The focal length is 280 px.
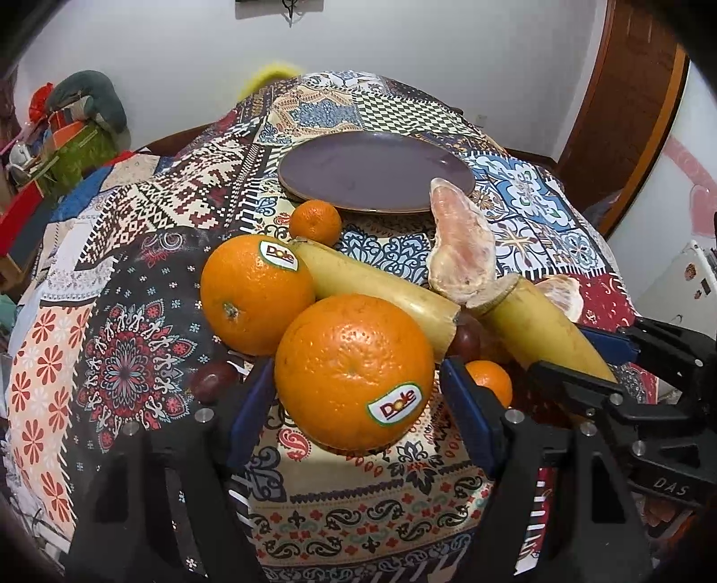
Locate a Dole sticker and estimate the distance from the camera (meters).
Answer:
[396,404], 0.090 meters

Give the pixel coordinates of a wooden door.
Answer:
(628,103)

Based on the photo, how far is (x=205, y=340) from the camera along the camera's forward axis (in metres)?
0.139

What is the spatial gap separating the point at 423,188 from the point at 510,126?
1.923 m

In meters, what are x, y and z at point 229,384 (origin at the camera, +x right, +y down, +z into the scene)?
(-0.064, 0.046, 0.119)

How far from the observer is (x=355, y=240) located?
0.207 m

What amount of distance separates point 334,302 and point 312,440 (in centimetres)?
6.8

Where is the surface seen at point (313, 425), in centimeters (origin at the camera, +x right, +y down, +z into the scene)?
(-1.7, 5.0, 9.2)

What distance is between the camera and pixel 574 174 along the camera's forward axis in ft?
4.950

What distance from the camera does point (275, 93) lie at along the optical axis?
467 mm

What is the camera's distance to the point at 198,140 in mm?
443

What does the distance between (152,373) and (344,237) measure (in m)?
0.164

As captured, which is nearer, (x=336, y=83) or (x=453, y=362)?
(x=453, y=362)

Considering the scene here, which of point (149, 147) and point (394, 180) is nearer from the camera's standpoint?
point (394, 180)

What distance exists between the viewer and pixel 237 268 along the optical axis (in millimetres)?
114

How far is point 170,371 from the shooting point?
0.120 meters

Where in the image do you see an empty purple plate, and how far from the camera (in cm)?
(377, 173), 25.9 cm

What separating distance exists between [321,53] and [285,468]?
1.525 m

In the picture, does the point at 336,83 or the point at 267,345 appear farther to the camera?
the point at 336,83

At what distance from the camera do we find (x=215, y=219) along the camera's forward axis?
20.4cm
